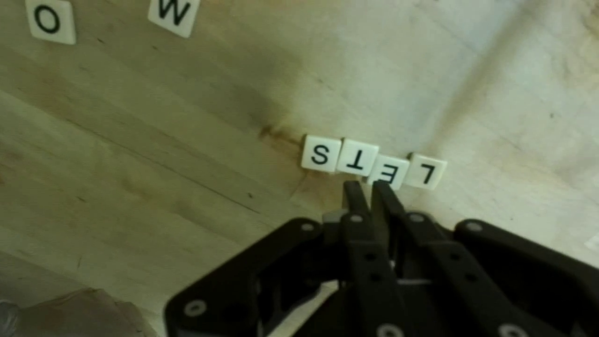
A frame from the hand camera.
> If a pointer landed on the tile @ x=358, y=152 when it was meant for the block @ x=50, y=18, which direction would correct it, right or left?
left
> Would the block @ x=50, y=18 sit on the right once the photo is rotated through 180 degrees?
yes
